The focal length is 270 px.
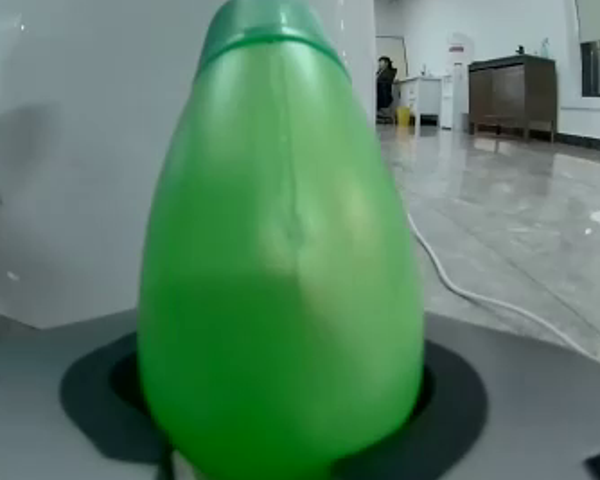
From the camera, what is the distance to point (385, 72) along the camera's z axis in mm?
3849

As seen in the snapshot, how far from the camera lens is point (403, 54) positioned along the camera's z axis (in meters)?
4.122

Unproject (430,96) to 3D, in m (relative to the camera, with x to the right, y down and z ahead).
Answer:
(2.051, -2.058, 3.561)

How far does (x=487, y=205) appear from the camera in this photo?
26.82 inches

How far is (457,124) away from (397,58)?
2182mm

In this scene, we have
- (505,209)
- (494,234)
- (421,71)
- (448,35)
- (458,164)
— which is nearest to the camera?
(494,234)

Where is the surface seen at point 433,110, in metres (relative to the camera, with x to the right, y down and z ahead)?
(2.115, -1.861, 3.659)

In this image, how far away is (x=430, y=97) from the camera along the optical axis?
3.574 m

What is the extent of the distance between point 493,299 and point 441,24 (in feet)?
14.819

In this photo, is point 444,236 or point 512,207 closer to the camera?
point 444,236

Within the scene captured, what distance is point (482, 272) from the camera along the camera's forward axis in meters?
0.410

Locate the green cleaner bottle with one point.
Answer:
(282, 252)

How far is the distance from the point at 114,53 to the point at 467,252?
605mm

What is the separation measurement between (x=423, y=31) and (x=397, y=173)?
419.9 cm

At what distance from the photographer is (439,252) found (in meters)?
0.478

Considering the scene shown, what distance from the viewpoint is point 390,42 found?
4003mm

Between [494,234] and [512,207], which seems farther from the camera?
[512,207]

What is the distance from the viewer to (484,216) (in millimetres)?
611
